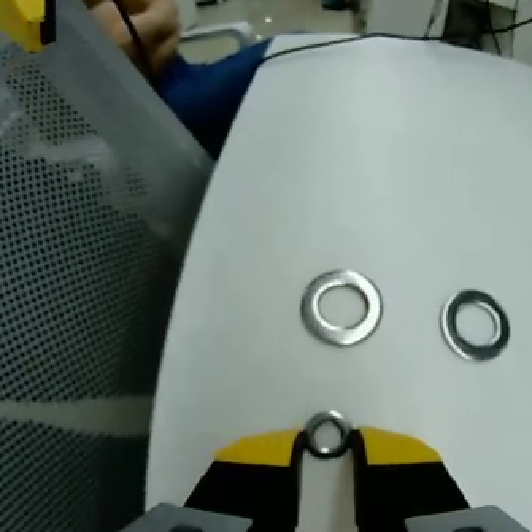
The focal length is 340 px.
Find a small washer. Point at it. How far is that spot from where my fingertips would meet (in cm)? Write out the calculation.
Where the fingertips would meet: at (325, 435), depth ≈ 12.5 cm
Small washer: at (329, 332), depth ≈ 14.4 cm
Forward = object depth - fingertip depth = 14.4 - 12.5 = 1.9 cm
Right of the fingertips ≈ 0.2 cm
Down from the fingertips ≈ -4.0 cm
Total distance = sqrt(forward^2 + right^2 + down^2) = sqrt(1.9^2 + 0.2^2 + (-4.0)^2) = 4.4 cm
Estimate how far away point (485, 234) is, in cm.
17.0
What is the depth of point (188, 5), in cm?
244.2
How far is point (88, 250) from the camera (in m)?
0.15
